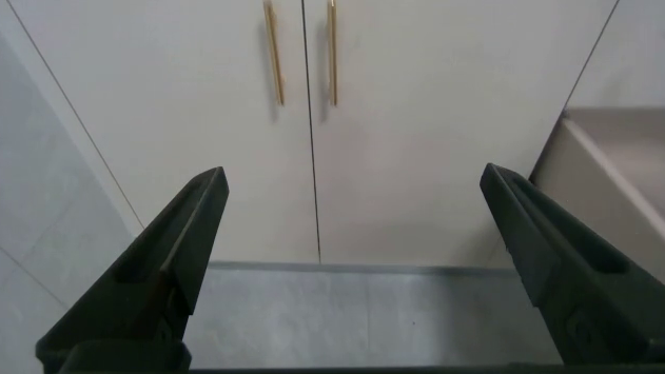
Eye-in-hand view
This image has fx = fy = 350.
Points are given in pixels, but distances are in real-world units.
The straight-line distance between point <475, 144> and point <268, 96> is 33.5 centimeters.
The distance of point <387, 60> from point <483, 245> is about 47.5 centimeters.
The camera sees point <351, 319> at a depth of 82.2 centimeters.
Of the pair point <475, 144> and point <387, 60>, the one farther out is point <475, 144>.
